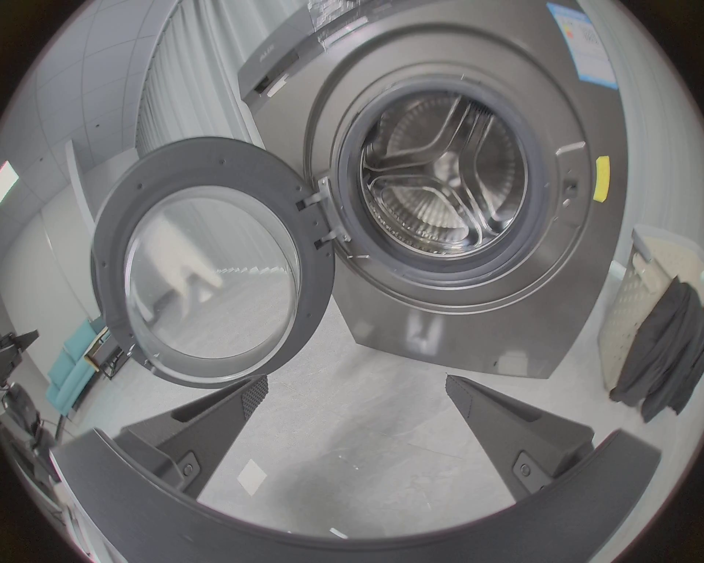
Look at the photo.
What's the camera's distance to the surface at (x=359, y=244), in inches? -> around 14.8 inches
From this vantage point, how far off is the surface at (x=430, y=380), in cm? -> around 47.3 centimetres
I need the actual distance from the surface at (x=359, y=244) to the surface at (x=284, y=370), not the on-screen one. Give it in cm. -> around 58.2 centimetres
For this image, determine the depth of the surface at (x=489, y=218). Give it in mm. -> around 452 millimetres
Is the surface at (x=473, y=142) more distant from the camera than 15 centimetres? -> yes
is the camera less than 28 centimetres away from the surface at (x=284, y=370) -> no
